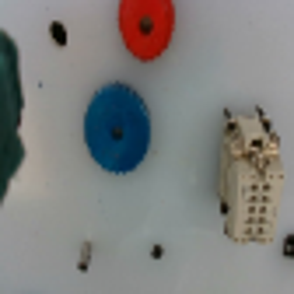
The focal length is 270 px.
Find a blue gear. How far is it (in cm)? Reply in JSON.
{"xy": [117, 131], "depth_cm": 32.9}
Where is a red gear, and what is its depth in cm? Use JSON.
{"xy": [145, 26], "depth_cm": 27.6}
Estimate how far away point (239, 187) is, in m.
0.257
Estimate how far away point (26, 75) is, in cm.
33.2
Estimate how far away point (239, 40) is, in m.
0.295
